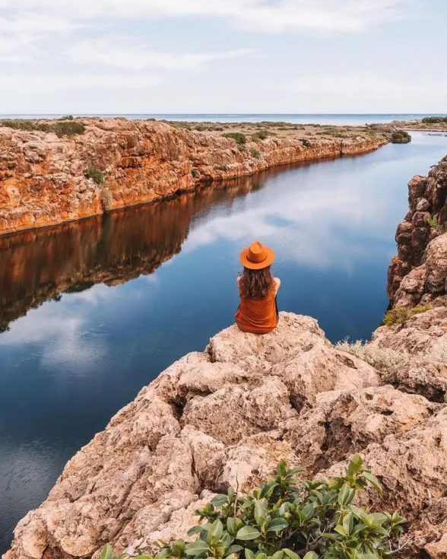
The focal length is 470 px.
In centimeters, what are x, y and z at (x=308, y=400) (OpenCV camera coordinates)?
(116, 164, 644)

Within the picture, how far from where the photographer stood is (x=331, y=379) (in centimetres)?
682

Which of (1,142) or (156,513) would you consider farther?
(1,142)

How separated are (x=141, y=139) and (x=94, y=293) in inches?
1021

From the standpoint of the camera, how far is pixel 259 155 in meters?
71.6

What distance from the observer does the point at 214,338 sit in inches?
320

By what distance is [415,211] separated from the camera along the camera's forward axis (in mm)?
24644

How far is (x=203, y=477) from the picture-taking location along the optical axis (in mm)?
5686

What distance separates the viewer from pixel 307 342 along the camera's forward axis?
26.3ft

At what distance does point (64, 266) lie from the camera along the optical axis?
30.2 metres

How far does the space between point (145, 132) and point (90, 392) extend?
37.2 meters

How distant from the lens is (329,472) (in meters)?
4.52

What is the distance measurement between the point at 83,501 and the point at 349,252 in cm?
2752

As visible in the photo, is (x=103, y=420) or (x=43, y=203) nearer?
(x=103, y=420)

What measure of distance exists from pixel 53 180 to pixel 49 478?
100 feet

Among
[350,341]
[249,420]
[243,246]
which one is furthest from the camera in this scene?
[243,246]

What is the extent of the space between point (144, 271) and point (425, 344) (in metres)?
23.4

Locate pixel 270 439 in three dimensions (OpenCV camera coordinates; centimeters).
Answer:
(57, 191, 575)

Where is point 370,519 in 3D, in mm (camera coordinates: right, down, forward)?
(907, 1464, 2932)

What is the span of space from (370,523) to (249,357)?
509 centimetres

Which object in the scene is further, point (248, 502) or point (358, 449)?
point (358, 449)

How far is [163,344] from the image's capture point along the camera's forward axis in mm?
20091

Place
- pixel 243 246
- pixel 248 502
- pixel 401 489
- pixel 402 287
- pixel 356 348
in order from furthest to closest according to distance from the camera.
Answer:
1. pixel 243 246
2. pixel 402 287
3. pixel 356 348
4. pixel 401 489
5. pixel 248 502
